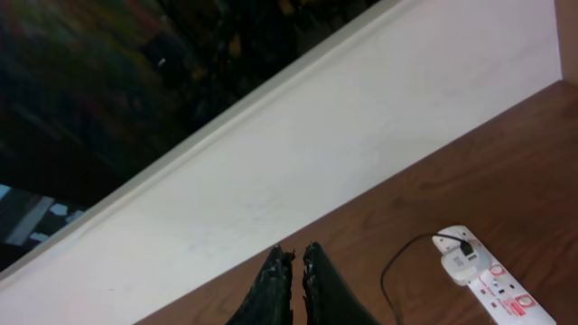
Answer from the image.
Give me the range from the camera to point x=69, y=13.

182.1 centimeters

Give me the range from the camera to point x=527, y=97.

68.9 centimeters

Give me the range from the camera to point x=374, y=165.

72.5 centimeters

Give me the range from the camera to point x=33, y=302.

79.0 centimeters

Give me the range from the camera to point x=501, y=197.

57.8 centimeters

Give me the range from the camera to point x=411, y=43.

56.8 centimeters

